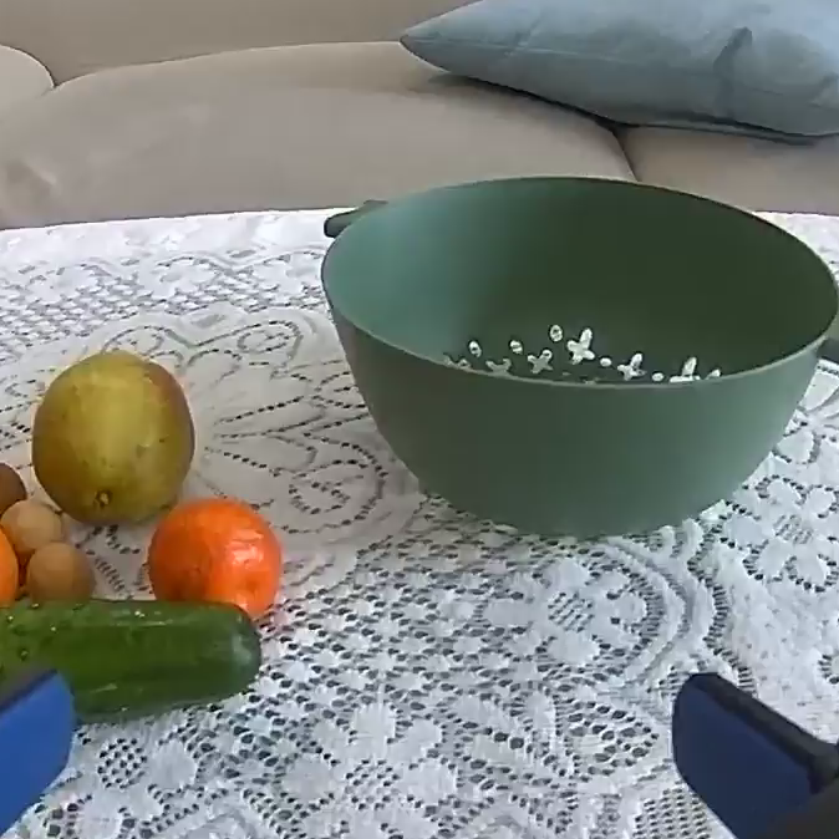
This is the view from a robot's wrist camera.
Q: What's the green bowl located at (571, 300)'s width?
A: It measures about 15.5 cm.
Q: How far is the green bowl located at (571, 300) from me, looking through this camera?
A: It's about 43.6 cm away.
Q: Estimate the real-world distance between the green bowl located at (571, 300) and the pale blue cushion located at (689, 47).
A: About 42.8 cm apart.
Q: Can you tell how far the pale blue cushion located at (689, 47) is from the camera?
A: It's roughly 71.3 cm from the lens.
